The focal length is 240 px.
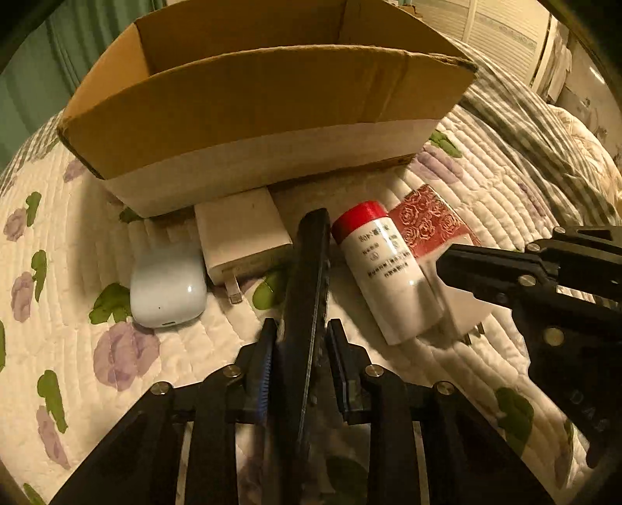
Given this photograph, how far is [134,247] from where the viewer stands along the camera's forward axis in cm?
13.5

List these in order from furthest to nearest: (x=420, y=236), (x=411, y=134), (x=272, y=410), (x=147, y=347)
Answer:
(x=420, y=236) > (x=411, y=134) > (x=147, y=347) > (x=272, y=410)

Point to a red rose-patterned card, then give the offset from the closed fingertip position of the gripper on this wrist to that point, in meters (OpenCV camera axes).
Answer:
(428, 225), offset (0.087, -0.062, 0.016)

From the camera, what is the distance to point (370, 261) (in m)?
0.114

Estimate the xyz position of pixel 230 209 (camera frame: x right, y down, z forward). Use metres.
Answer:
(-0.040, -0.032, 0.129)

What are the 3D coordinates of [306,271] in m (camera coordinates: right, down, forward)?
(0.002, 0.003, 0.107)

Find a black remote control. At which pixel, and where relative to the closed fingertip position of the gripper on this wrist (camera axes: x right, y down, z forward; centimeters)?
(307, 280), offset (0.3, -2.8, -2.6)

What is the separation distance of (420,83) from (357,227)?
0.086 meters

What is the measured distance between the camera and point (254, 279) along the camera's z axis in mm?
135

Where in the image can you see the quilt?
(78, 350)

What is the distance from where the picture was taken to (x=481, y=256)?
0.081 metres

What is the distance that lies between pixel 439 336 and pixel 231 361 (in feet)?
0.389

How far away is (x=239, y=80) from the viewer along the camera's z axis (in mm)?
64

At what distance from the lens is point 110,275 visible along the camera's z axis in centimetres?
12.2

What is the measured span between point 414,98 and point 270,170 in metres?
0.090

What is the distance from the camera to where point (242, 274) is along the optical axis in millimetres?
131

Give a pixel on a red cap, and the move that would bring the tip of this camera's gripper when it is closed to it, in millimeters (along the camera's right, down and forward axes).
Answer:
[360, 217], offset (30, -59, -13)

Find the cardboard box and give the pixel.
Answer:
(249, 113)

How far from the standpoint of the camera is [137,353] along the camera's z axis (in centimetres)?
10.1

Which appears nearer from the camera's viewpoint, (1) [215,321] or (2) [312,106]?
(2) [312,106]

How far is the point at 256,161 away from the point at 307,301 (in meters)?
0.073

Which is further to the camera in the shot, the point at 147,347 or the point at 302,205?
the point at 302,205

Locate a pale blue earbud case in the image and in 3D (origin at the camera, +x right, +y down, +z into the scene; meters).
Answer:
(167, 288), at (-0.070, 0.012, 0.111)
